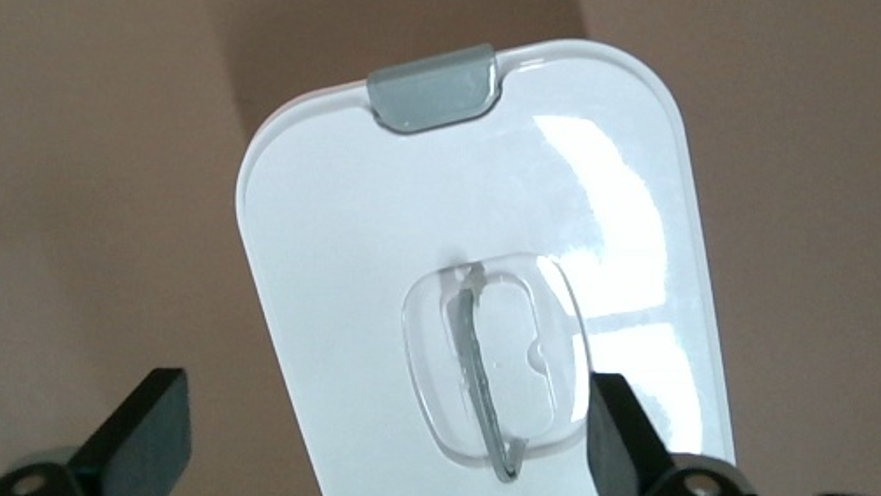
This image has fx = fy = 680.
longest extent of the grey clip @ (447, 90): 64 mm.
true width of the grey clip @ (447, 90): 34 mm.
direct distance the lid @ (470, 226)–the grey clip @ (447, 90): 73 mm.
